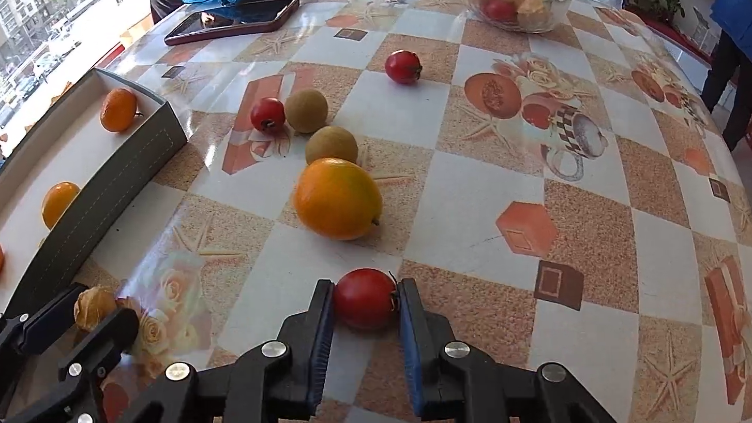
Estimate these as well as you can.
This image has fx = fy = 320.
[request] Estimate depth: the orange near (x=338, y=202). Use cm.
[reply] 12.2
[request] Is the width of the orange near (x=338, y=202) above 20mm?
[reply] yes
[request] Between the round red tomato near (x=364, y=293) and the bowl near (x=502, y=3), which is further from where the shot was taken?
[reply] bowl
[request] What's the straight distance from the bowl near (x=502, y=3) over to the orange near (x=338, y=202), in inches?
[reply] 9.8
